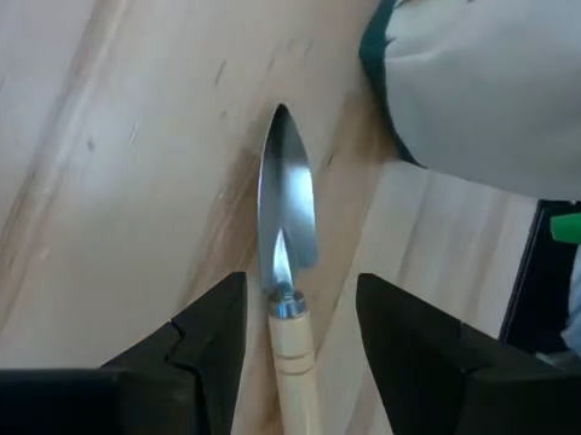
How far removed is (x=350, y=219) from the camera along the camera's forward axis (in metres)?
0.191

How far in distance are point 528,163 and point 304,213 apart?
0.263 feet

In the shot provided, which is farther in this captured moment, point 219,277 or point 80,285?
point 219,277

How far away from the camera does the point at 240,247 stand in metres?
0.148

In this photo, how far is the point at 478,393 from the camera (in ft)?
0.187

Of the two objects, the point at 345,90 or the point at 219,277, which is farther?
the point at 345,90

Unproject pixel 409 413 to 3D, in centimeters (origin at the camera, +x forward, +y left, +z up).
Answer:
(7.7, -2.3, -3.9)

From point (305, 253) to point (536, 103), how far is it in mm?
96

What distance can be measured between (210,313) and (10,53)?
0.265 ft

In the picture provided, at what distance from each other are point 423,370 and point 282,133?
0.100m

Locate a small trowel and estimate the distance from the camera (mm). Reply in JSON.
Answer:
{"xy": [286, 261], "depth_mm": 155}

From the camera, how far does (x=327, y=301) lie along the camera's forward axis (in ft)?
0.617

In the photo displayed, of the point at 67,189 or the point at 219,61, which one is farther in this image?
the point at 219,61

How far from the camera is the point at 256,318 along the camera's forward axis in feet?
0.523

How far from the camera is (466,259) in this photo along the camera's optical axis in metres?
0.286

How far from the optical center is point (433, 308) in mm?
83

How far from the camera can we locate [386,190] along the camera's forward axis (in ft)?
0.679

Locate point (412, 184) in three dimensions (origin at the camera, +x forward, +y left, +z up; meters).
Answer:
(0.223, -0.068, 0.019)
